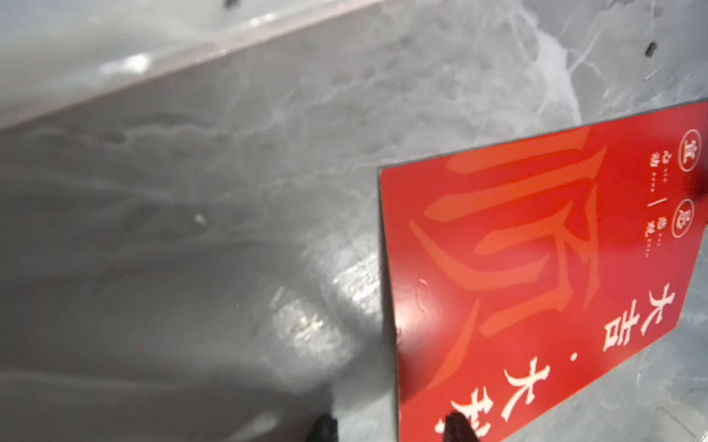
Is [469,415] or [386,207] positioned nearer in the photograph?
[386,207]

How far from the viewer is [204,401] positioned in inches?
3.33

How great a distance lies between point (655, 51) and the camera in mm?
114

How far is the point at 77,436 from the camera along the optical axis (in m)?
0.077

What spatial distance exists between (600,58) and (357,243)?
0.084m

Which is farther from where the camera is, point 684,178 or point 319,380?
point 684,178

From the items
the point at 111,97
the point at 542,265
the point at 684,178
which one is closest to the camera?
the point at 111,97

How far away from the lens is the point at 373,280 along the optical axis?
3.68 inches

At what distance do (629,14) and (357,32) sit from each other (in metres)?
0.084

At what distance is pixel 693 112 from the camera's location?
130 mm

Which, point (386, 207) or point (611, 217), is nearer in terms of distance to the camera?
point (386, 207)

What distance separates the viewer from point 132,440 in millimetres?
81

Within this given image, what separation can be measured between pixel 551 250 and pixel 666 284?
78 millimetres

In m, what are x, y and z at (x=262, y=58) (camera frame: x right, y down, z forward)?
(-0.015, -0.026, 0.071)

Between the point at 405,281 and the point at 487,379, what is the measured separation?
0.153 ft

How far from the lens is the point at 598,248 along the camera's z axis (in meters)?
0.126

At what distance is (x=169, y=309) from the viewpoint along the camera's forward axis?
77 millimetres

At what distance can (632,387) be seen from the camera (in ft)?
0.540

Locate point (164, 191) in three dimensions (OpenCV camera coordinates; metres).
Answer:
(-0.031, -0.005, 0.071)

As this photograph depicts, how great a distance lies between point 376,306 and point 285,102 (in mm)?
47

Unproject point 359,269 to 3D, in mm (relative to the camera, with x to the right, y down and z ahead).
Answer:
(2, 10, 91)

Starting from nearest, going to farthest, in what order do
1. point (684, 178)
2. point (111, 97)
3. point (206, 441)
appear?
point (111, 97)
point (206, 441)
point (684, 178)

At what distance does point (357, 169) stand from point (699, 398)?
24.1 centimetres
